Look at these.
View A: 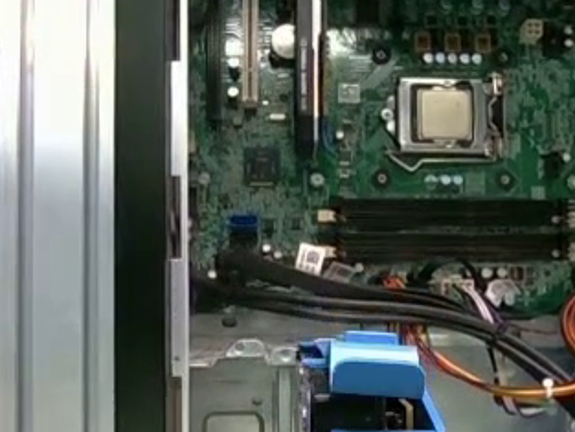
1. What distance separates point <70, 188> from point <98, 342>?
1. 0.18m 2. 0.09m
2.
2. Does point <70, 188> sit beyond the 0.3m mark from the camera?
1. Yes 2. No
1.
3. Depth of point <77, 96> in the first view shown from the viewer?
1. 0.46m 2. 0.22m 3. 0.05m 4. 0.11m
1.
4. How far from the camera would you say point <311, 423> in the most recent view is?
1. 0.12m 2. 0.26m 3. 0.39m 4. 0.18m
1.
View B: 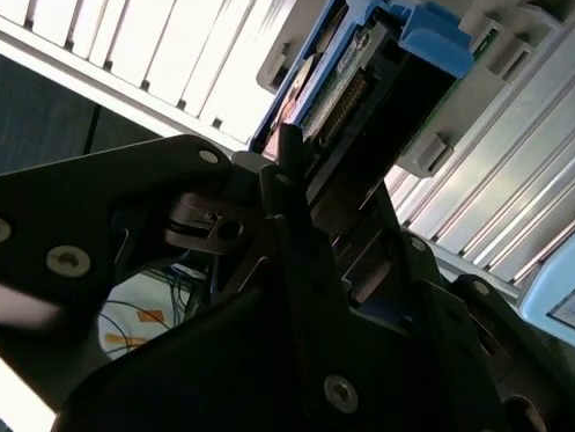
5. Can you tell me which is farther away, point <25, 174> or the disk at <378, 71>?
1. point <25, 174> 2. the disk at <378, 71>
2.
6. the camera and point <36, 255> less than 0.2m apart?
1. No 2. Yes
2.
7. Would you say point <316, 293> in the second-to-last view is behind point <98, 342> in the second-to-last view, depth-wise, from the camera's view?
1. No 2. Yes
1.
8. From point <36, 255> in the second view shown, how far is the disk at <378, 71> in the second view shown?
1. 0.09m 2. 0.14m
1.
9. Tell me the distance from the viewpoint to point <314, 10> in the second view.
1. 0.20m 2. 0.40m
2.
